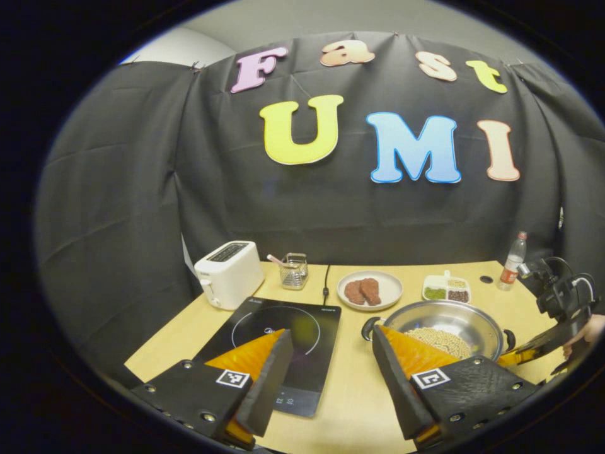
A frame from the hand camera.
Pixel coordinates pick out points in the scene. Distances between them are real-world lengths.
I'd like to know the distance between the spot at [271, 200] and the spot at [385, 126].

Roughly 56.4 centimetres in a straight line.

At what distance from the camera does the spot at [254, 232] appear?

Maybe 90.7 centimetres.

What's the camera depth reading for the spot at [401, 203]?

Approximately 69.6 centimetres.

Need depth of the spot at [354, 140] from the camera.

Looks like 66.7 centimetres.

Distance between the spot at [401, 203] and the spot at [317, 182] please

Roughly 34.0 centimetres.

